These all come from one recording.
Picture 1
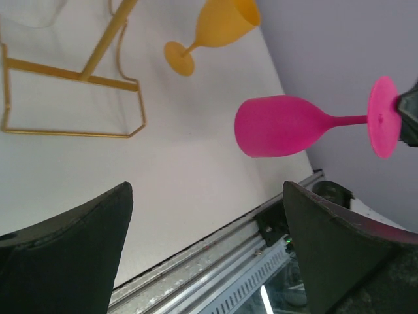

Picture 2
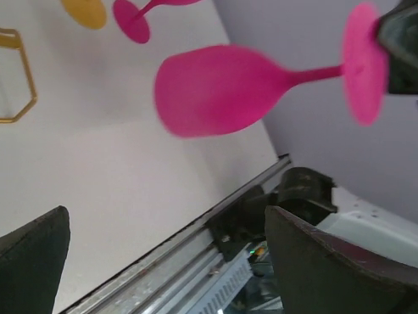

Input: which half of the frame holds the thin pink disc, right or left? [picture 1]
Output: right
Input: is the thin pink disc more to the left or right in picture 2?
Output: left
